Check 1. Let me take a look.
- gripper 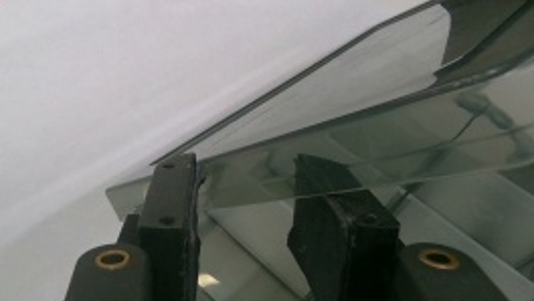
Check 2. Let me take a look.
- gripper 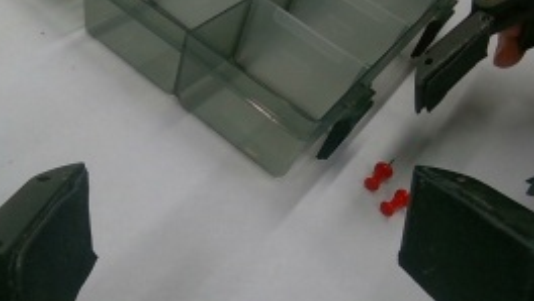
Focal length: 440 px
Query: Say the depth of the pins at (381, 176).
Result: Roughly 21.5 cm
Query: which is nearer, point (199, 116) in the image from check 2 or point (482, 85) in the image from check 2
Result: Point (199, 116) in the image from check 2
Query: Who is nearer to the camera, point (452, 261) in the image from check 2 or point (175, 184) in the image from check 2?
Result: Point (452, 261) in the image from check 2
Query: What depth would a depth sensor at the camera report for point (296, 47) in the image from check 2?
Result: Roughly 21.2 cm
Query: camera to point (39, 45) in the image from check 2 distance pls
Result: Roughly 20.4 cm
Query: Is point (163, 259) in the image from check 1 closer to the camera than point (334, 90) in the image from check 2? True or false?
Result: True
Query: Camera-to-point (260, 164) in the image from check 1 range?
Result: Roughly 9.6 cm
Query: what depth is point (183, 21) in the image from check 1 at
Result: Roughly 31.3 cm
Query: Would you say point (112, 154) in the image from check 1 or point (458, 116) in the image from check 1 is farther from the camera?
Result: Point (112, 154) in the image from check 1
